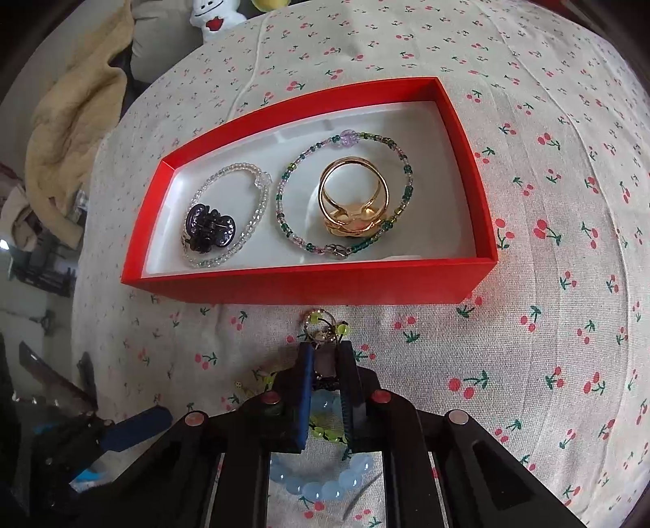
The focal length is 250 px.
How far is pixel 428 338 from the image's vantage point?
0.346ft

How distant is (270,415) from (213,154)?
14.8 centimetres

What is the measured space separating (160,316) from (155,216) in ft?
0.256

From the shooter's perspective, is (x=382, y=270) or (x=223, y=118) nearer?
(x=382, y=270)

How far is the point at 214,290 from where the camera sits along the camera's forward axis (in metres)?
0.107

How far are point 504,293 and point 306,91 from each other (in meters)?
0.203

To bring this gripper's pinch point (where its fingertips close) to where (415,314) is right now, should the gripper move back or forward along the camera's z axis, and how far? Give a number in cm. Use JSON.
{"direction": "back", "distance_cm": 1.9}

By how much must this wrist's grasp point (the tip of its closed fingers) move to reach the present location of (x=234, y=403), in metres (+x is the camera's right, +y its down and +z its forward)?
(-0.057, 0.035, 0.005)

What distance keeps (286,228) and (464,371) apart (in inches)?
3.94

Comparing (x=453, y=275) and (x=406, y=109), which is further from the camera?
(x=406, y=109)

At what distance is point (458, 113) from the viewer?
120 millimetres

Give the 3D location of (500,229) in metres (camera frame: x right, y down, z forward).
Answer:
(0.088, -0.028, 0.103)

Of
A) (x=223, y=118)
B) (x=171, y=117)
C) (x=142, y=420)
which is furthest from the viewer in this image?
(x=171, y=117)

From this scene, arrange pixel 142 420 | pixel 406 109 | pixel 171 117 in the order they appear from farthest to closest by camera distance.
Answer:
1. pixel 171 117
2. pixel 142 420
3. pixel 406 109

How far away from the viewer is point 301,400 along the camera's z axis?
79 millimetres

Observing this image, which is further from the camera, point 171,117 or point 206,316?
point 171,117

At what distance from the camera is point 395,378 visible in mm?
107

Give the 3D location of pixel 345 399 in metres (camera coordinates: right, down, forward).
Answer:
(0.007, 0.040, 0.082)

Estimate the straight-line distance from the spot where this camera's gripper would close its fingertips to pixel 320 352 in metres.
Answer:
0.011

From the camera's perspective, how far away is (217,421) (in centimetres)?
7.1

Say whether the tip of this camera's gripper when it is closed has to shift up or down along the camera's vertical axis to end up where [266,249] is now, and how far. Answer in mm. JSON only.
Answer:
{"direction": "up", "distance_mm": 52}

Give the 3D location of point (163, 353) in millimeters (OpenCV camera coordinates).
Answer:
(-125, 52, 158)

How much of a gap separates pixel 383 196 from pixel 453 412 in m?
0.084

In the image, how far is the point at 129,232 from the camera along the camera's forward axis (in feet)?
0.701

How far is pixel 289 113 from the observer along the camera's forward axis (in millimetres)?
107

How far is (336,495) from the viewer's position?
97mm

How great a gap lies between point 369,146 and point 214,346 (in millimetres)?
145
